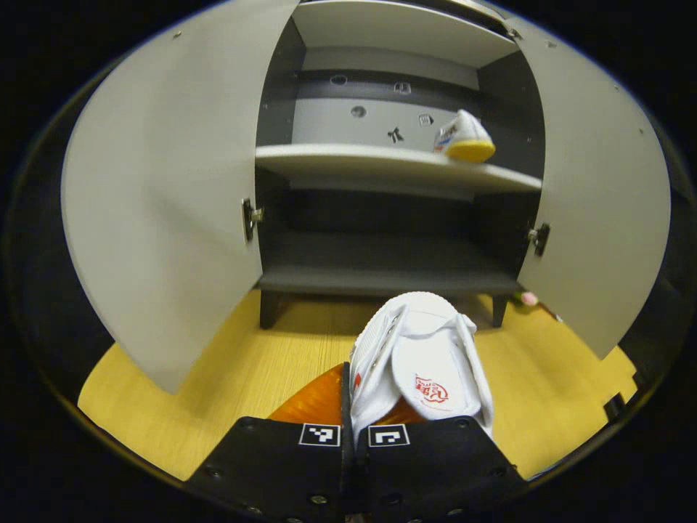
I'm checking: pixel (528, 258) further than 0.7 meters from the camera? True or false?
False
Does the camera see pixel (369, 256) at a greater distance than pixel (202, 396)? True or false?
True
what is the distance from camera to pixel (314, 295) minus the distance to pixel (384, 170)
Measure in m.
Approx. 0.147 meters
